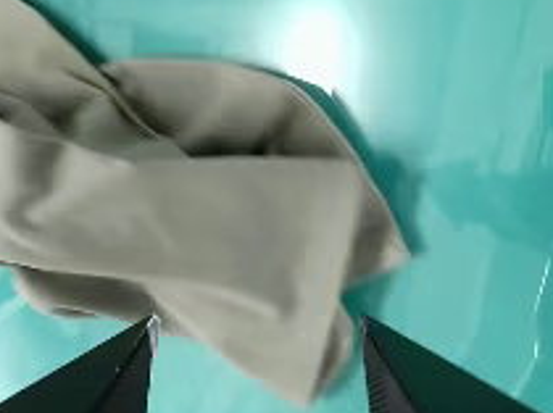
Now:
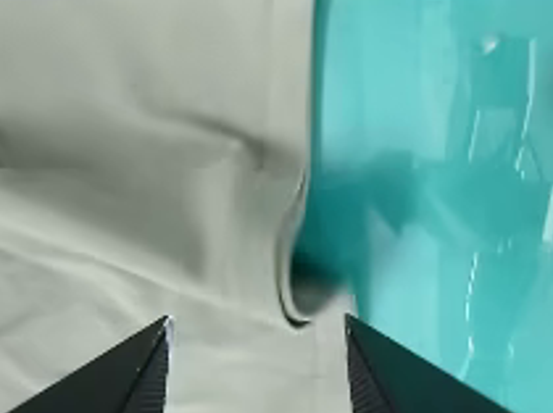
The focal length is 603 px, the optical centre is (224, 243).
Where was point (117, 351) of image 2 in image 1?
on the gripper
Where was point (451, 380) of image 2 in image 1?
on the gripper
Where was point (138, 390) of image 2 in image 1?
on the gripper
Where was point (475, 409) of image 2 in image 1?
on the gripper
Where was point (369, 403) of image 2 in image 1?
on the gripper
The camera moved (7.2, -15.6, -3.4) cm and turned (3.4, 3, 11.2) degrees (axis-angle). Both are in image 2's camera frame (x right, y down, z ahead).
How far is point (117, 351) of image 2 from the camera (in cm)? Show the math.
Match in image 1: it moves with the camera, so can't triangulate
Depth ≈ 14.1 cm
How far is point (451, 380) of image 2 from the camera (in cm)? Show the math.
Match in image 1: it moves with the camera, so can't triangulate
Depth ≈ 12.8 cm
